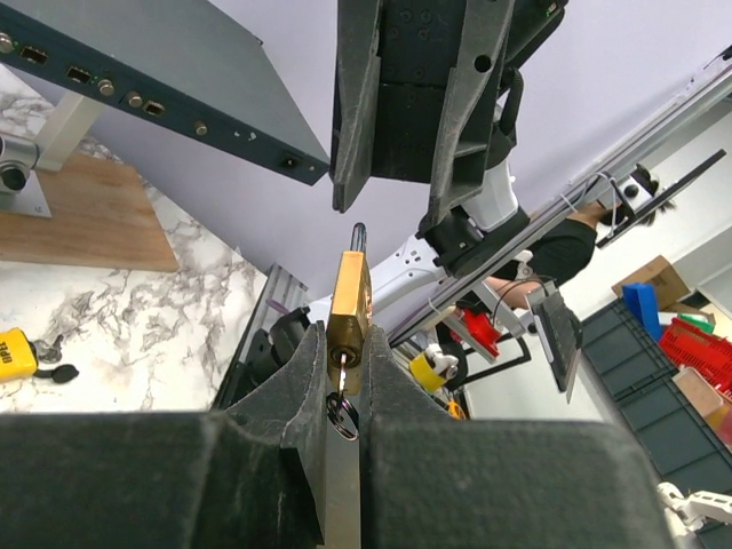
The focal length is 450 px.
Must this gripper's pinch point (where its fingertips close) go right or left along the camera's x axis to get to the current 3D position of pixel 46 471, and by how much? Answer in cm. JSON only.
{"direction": "left", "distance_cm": 1.7}

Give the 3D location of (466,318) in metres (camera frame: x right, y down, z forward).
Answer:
(0.348, 0.138, 1.610)

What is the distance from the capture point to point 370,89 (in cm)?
20.6

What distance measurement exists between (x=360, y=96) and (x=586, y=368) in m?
2.827

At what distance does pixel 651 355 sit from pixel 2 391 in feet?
8.962

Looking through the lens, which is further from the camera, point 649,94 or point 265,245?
point 265,245

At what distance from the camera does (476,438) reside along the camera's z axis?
34 millimetres

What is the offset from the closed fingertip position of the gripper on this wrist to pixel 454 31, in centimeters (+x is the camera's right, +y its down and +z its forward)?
(4.9, -14.2, 7.1)

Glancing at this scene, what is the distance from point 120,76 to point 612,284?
302.6 centimetres

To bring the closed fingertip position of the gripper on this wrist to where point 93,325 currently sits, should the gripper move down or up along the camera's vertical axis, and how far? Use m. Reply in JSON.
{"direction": "down", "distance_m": 0.037}

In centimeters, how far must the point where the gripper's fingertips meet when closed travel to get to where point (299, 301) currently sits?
79.2

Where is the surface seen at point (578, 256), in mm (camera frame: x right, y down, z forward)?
(748, -83, 1595)

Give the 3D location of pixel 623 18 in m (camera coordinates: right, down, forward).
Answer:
(0.397, -0.406, 0.689)

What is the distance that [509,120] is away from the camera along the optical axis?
0.362 m

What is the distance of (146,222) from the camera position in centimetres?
71.7

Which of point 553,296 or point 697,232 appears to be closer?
point 553,296

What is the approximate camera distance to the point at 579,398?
2588mm

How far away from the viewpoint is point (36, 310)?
1.650 feet

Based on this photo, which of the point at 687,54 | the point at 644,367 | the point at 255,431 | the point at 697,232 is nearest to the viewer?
the point at 255,431

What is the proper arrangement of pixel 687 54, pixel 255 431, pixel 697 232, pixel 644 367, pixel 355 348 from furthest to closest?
pixel 697 232, pixel 644 367, pixel 687 54, pixel 355 348, pixel 255 431

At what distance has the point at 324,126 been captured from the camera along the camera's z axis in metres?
0.785

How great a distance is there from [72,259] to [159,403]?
0.219 m

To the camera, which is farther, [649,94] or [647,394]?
[647,394]

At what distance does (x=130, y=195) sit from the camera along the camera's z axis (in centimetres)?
72.7

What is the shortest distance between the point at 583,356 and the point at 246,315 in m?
2.475

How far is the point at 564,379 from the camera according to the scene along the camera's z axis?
72.0 cm

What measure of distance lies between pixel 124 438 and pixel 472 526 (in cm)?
2.6
